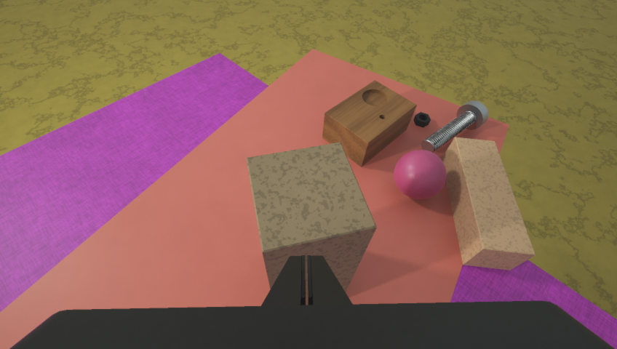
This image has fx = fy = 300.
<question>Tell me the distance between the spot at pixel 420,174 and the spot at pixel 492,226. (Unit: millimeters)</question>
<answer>84</answer>
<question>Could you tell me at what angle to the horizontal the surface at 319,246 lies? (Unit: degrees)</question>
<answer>90</answer>
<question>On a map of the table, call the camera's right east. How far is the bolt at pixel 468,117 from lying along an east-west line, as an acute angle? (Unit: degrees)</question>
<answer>38</answer>
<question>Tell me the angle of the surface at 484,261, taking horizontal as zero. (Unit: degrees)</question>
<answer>90</answer>
